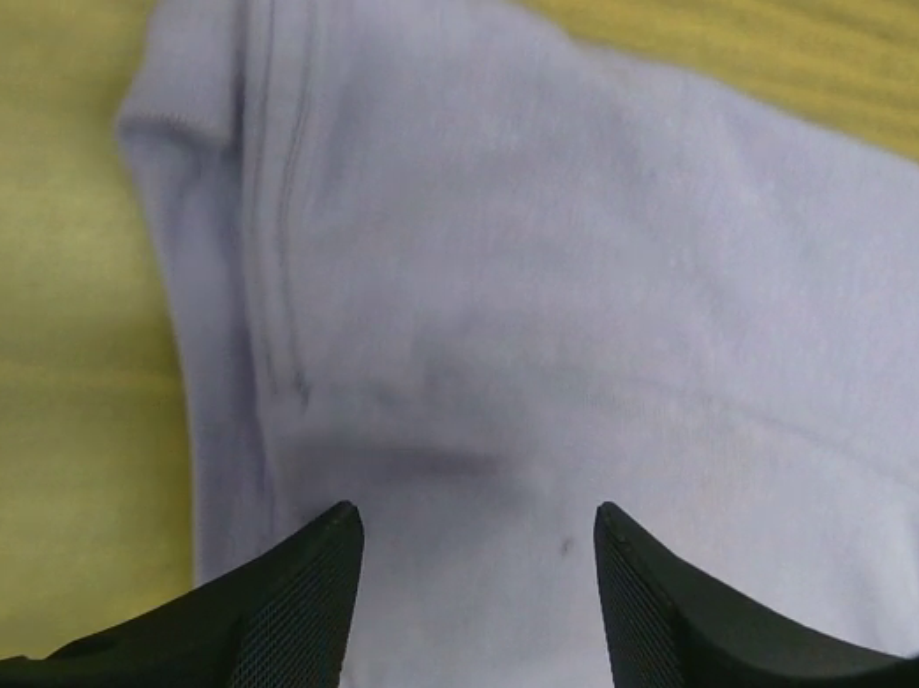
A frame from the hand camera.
Measured left/right from the fingertips, the cloth near (504, 277) sits 0.007 m to the right.
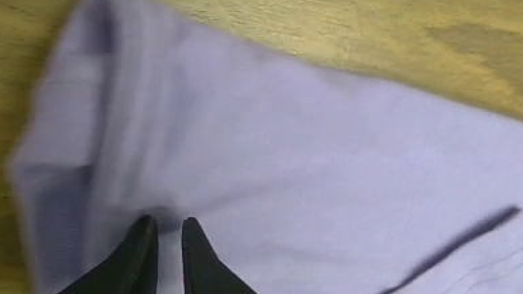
Measured left/right from the fingertips, the cloth near (349, 192) sits 0.061 m to the right.
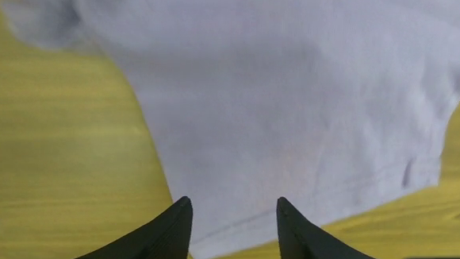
Measured left/right from the fingertips, the cloth near (309, 87) sits 0.045 m to the right.
